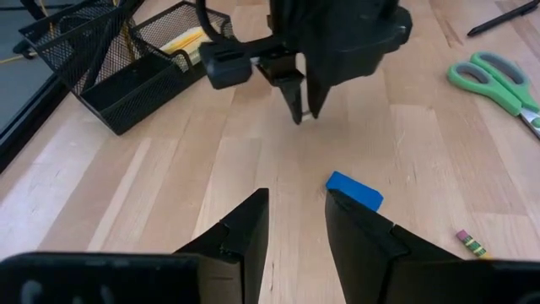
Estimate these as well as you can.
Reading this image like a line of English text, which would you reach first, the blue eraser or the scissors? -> The blue eraser
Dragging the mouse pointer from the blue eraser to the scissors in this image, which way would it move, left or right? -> Right
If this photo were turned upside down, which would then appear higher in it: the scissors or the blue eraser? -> The blue eraser
